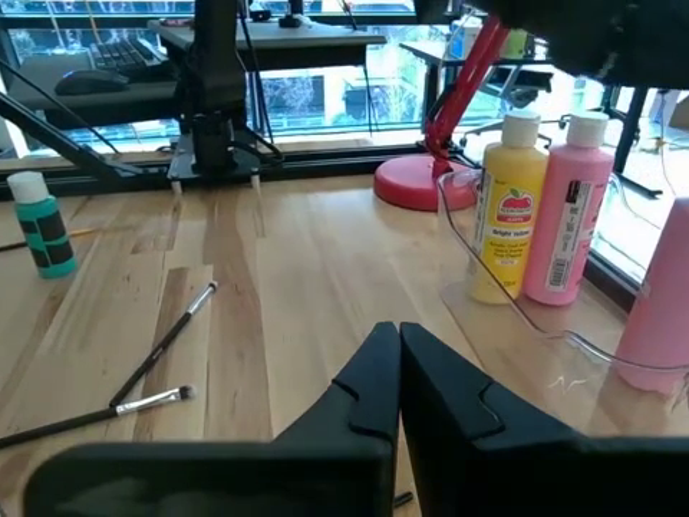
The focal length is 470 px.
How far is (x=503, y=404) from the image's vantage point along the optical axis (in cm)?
6.5

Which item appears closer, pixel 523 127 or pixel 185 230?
pixel 523 127

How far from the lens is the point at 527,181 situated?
35.4cm

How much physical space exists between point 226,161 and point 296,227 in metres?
0.18

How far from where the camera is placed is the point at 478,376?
0.07 meters

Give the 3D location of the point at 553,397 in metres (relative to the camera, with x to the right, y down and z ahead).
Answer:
(0.148, 0.098, 0.322)

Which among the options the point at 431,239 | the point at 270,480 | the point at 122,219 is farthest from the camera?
the point at 122,219

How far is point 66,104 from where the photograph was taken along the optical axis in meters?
0.85

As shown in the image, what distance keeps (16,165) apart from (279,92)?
9.459 feet

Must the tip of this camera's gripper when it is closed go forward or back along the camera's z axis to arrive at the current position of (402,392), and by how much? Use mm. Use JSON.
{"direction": "back", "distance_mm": 24}

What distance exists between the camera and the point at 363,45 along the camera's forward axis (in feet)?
3.64

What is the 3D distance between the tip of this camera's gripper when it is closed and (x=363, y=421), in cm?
4.9

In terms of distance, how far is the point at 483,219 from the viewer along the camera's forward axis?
15.15 inches

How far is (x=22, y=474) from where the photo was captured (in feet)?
0.91

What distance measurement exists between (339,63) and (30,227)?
0.86 m

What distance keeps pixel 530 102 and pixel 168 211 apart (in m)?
3.37

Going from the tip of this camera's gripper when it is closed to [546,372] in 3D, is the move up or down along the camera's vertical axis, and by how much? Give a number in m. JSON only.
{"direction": "down", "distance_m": 0.067}

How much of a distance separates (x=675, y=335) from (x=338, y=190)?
0.45 meters

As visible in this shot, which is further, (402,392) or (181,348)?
(181,348)

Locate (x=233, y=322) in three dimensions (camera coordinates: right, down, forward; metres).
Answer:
(-0.094, 0.054, 0.399)

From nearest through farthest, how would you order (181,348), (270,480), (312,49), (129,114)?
(270,480)
(181,348)
(129,114)
(312,49)

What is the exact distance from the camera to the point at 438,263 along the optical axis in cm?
48.1

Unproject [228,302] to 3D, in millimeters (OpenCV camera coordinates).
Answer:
(-104, 40, 426)

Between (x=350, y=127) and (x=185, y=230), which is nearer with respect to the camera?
(x=185, y=230)

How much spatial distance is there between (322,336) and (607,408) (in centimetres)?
21.5

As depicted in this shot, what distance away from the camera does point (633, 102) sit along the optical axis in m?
2.92

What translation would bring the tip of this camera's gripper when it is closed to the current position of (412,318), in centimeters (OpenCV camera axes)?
(4.6, 3.3, 29.4)
